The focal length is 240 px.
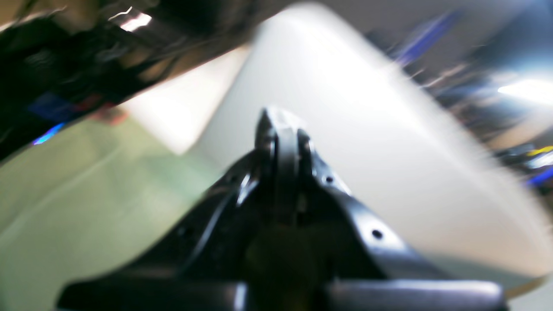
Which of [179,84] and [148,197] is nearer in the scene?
[148,197]

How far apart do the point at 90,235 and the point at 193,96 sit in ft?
1.611

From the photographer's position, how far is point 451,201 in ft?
1.460

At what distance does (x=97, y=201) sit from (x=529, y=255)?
2.702ft

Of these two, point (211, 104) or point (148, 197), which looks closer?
point (148, 197)

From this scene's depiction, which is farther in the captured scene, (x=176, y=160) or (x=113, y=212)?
(x=176, y=160)

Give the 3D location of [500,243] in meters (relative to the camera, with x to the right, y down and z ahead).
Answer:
(0.428, 0.167, 0.449)

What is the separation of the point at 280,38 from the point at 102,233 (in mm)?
461

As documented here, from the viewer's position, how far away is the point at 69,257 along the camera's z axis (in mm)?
352

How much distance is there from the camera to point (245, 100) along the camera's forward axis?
495mm

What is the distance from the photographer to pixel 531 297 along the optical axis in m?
0.494

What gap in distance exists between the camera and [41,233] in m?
0.352

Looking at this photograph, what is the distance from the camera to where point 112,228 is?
408 mm

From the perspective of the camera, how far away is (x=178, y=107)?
680mm

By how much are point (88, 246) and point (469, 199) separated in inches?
26.35

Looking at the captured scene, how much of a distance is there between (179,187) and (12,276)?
275 mm

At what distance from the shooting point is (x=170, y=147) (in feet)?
1.912

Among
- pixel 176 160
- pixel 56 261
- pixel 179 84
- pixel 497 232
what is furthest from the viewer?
pixel 179 84

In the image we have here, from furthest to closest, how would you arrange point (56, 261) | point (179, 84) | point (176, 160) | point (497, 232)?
point (179, 84) → point (176, 160) → point (497, 232) → point (56, 261)

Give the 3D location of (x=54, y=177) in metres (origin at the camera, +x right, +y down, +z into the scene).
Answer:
(-0.398, 0.034, 0.405)

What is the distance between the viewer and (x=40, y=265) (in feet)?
1.078

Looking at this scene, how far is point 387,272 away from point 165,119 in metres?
0.676

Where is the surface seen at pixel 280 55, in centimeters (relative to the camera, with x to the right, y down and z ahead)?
(-0.2, -19.1, 43.7)
